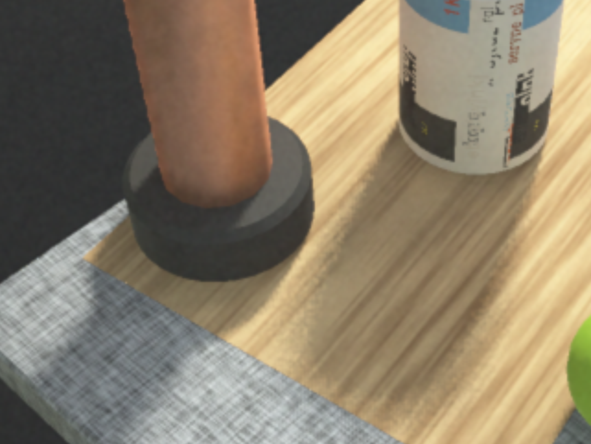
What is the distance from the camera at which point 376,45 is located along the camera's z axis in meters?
0.669

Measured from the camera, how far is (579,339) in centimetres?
47.9

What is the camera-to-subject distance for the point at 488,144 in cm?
57.6

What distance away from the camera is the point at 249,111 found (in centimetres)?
51.8

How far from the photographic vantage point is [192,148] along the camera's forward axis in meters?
0.521

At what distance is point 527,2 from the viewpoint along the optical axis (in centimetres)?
51.3

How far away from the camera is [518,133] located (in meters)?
0.576

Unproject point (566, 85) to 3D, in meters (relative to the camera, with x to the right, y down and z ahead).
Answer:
(0.147, -0.074, 0.639)

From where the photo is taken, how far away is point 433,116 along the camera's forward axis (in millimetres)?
573

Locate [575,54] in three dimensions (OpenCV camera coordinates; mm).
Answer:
(156, -94, 655)

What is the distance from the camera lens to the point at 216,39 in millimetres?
479
